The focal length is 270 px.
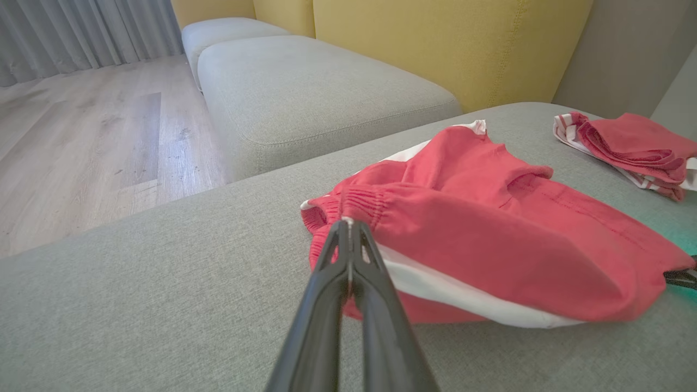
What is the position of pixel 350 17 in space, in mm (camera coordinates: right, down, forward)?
(8, -764, 1052)

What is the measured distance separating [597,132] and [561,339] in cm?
29.1

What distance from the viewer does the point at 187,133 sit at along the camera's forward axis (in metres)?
1.281

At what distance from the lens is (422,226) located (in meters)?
0.118

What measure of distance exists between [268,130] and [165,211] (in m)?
0.265

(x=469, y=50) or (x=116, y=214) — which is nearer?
(x=469, y=50)

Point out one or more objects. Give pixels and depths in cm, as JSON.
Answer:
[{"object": "garment", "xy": [489, 239], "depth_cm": 12.6}, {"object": "yellow backrest", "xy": [435, 37], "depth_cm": 72.0}]

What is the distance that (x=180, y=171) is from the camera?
102.7 centimetres

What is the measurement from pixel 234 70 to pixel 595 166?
0.885 m

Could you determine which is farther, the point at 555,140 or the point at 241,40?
the point at 241,40

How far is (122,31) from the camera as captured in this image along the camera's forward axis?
241.2 cm

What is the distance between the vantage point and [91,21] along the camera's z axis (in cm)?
227.0

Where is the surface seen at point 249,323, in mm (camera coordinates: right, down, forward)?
(-68, 79, 182)

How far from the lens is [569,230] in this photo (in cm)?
22.2

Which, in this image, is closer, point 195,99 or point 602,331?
point 602,331

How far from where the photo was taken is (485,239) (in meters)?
0.126

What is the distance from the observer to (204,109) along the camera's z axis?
1518 mm

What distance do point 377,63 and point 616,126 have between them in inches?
26.09
